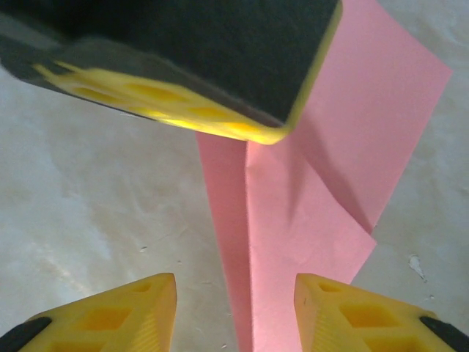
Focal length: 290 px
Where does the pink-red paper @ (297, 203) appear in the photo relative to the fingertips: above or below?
In the photo, the pink-red paper @ (297, 203) is above the fingertips.
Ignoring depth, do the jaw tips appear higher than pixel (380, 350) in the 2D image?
Yes.
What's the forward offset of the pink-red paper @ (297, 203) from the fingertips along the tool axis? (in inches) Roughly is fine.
Roughly 2 inches ahead of the tips.
